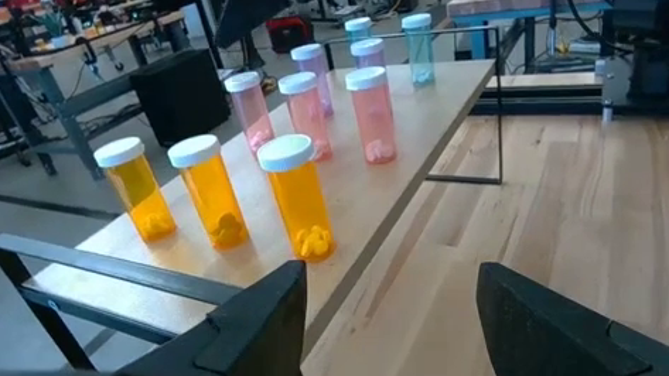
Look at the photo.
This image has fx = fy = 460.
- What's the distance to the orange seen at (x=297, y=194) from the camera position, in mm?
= 218
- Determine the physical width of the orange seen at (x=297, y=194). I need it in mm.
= 22
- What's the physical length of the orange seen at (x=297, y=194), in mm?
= 66
